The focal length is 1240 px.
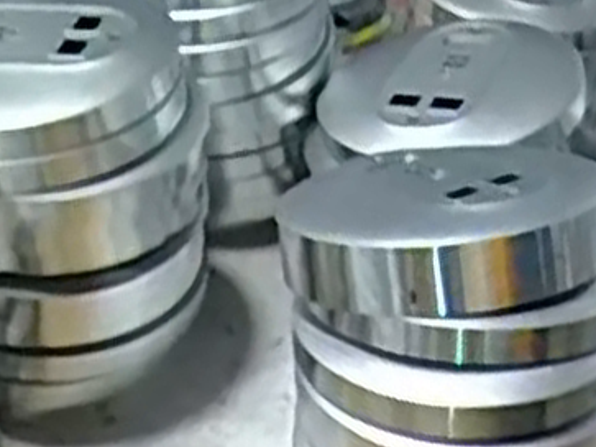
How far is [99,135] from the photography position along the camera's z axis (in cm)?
52.7

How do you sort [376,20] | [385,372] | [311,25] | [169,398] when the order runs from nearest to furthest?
[385,372] < [169,398] < [311,25] < [376,20]

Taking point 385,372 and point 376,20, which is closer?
point 385,372

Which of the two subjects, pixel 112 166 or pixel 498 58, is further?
pixel 498 58

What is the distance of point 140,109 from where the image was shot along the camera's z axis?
1.782 ft

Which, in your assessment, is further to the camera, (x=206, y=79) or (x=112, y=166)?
(x=206, y=79)

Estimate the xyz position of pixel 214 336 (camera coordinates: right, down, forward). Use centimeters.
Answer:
(-4.1, 5.5, 61.9)

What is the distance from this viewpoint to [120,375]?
1.906 ft

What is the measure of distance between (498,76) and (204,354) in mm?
199

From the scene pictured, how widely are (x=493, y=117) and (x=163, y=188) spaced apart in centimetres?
16.3

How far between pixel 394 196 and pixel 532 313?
7.2 centimetres

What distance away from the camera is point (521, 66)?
24.28 inches

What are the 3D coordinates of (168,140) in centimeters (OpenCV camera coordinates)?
(-5.7, -3.7, 54.4)

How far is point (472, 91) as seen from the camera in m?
0.604

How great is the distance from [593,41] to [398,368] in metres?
0.305

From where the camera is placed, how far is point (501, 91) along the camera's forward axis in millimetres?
606

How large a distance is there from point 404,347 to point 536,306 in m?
0.052

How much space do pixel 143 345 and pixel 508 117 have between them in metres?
0.206

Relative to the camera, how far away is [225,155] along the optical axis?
666 mm

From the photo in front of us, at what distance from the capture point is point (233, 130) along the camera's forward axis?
0.662 m

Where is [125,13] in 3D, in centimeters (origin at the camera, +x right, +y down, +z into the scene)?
(-7.6, -9.3, 54.5)

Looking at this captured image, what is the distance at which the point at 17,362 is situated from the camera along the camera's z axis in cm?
56.0

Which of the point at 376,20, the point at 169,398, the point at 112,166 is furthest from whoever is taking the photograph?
the point at 376,20
